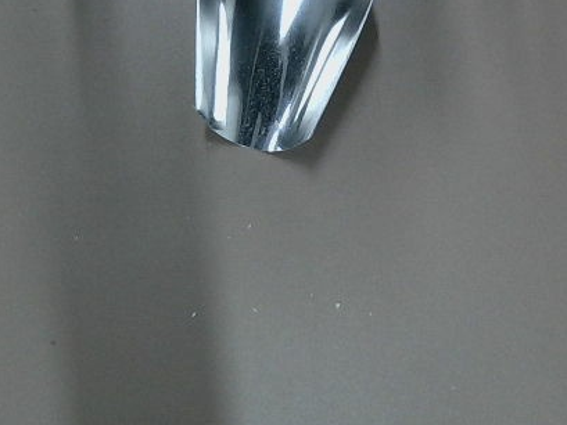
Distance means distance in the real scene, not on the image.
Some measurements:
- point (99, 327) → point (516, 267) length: 24.5 cm
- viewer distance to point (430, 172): 37.2 cm
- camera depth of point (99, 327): 38.1 cm
